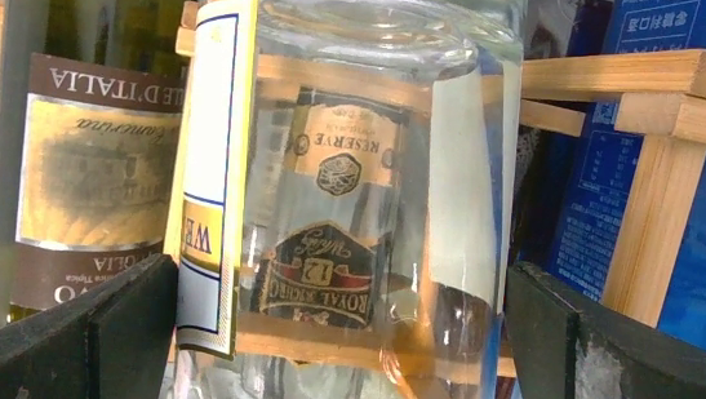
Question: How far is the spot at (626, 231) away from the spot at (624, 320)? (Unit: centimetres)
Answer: About 3.5 centimeters

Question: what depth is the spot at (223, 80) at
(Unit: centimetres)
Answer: About 12.3 centimeters

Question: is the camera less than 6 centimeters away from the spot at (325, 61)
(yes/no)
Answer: No

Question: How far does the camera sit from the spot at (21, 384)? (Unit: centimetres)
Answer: About 7.9 centimeters

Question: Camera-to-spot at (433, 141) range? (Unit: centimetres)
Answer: About 12.7 centimeters

